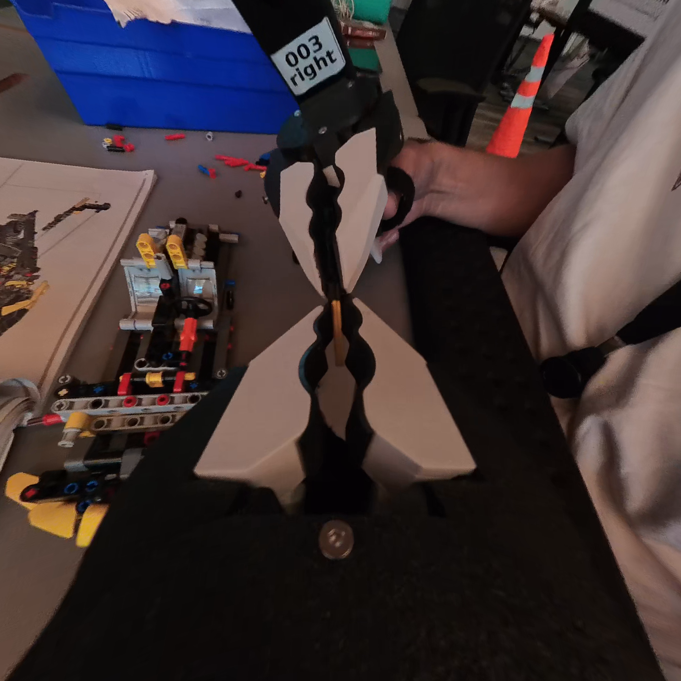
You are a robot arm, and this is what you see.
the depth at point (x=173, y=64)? about 31.8 centimeters
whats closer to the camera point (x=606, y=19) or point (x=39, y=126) point (x=39, y=126)
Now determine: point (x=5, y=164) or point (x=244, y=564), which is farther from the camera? point (x=5, y=164)
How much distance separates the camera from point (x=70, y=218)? about 25.6 centimeters
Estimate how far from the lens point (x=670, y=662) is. about 19.6 centimeters
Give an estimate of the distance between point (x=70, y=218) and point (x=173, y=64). about 21.4 centimeters
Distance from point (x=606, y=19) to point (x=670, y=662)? about 82.6 centimeters
